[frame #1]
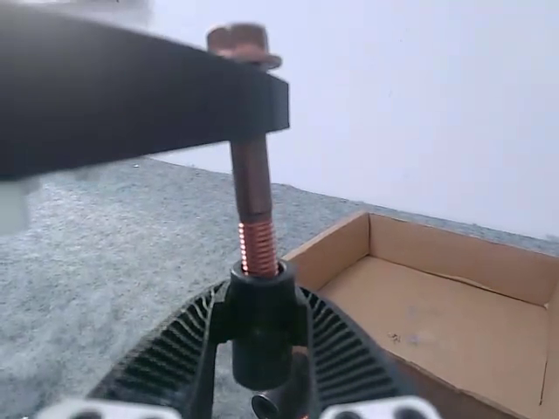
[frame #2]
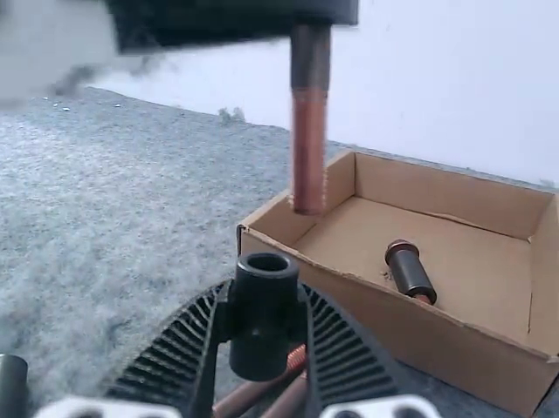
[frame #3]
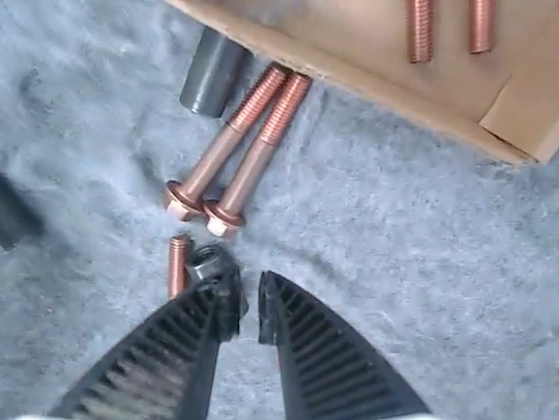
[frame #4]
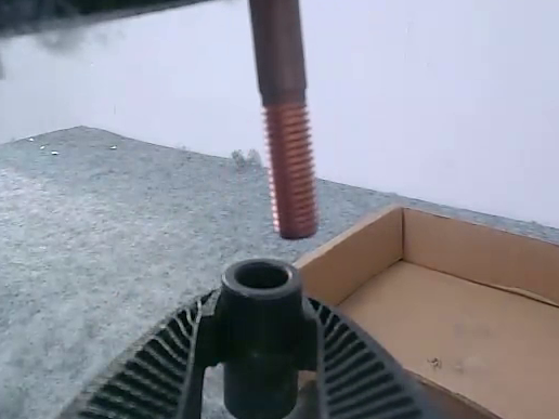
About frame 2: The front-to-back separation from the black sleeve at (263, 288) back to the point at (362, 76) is 0.306 meters.
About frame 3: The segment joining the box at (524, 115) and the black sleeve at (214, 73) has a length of 0.116 meters.
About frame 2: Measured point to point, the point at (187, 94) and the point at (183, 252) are 0.346 meters apart.
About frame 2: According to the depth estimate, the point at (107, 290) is 0.216 meters from the camera.
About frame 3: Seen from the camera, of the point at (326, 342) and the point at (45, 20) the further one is the point at (45, 20).
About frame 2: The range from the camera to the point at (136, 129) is 0.446 meters.
